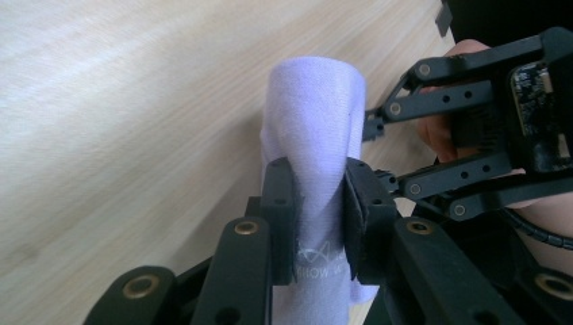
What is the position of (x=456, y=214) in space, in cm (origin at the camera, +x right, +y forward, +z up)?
(7.9, 13.6, -2.4)

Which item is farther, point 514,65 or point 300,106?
point 514,65

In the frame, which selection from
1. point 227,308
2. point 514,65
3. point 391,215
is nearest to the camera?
point 227,308

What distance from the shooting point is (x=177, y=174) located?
0.365 feet

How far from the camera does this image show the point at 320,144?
0.09 m

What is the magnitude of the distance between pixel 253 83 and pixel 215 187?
0.173ft

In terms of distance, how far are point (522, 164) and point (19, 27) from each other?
0.19 metres

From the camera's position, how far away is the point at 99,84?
0.10 meters

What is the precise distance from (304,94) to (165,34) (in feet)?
0.21

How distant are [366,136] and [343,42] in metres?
0.08

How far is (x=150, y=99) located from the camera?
0.11 m

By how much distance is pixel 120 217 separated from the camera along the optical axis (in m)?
0.10

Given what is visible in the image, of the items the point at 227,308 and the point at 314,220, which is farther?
the point at 314,220

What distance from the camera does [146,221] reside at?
0.10m

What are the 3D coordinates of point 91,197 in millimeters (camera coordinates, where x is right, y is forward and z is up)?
(-62, 92, -11)

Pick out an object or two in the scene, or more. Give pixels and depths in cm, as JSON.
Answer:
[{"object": "cloth", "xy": [314, 122], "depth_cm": 9.0}]

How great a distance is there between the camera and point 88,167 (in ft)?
0.30

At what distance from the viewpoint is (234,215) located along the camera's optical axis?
126mm
